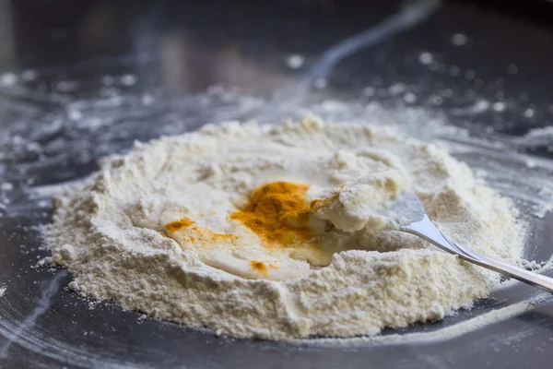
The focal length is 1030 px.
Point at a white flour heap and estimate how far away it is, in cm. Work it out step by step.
Position in the image: (288, 269)
Edge pixels: (48, 229), (523, 232)
Size in the image = sqrt((523 - 48)**2 + (232 - 229)**2) = 475 px
Actual size ~ 25.6 cm
Depth = focal length * actual size / size in the image = 1030 * 25.6 / 475 = 55.5 cm
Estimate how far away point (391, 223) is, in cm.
54.4
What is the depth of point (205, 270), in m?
0.525
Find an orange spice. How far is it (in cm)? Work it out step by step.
Position in the image: (277, 213)
Edge pixels: (230, 214), (308, 217)
Size in the image = sqrt((308 - 230)**2 + (217 - 214)**2) = 78 px
Actual size ~ 4.3 cm
Depth = focal length * actual size / size in the image = 1030 * 4.3 / 78 = 56.8 cm
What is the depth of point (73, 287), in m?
0.542
